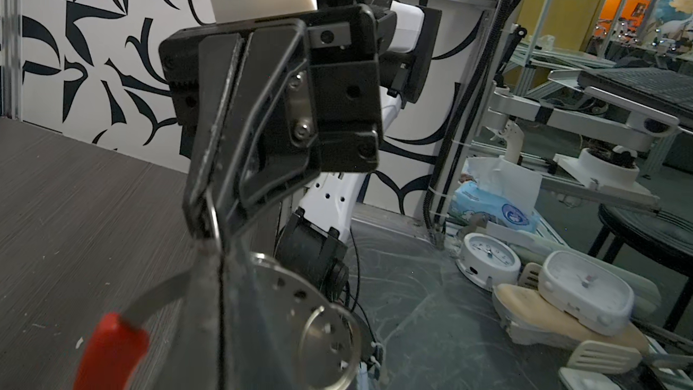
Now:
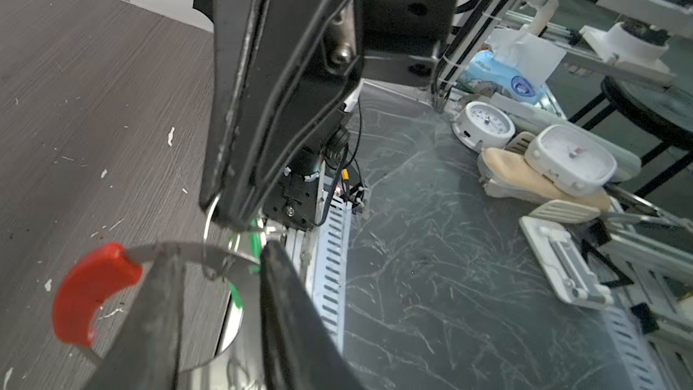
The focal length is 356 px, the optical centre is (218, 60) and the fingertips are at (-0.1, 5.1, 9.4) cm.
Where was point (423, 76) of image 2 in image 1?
[371, 159]
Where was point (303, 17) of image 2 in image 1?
[269, 67]
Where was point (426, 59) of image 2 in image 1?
[368, 134]
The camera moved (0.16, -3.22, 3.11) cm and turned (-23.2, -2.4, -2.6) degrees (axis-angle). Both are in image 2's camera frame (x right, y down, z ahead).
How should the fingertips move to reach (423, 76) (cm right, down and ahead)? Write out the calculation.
Match in image 1: (371, 159)
Lens distortion: small, but non-square pixels can throw off triangulation
Estimated depth ≈ 13.4 cm
Right of the camera = (x - centre x) × depth / focal length = (423 - 218) × 13.4 / 356 = 7.7 cm
Down from the camera = (y - centre y) × depth / focal length = (76 - 60) × 13.4 / 356 = 0.6 cm
Offset = (right, down, depth) - fingertips = (7.7, 0.6, 13.4) - (-0.1, 5.1, 9.4) = (7.8, -4.5, 4.0) cm
Would the fingertips close on that exact spot? no
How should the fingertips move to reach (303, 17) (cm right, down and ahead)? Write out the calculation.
Match in image 1: (269, 67)
Lens distortion: small, but non-square pixels can throw off triangulation
Estimated depth ≈ 10.1 cm
Right of the camera = (x - centre x) × depth / focal length = (303 - 218) × 10.1 / 356 = 2.4 cm
Down from the camera = (y - centre y) × depth / focal length = (17 - 60) × 10.1 / 356 = -1.2 cm
Offset = (right, down, depth) - fingertips = (2.4, -1.2, 10.1) - (-0.1, 5.1, 9.4) = (2.5, -6.3, 0.7) cm
Would the fingertips close on that exact spot? no
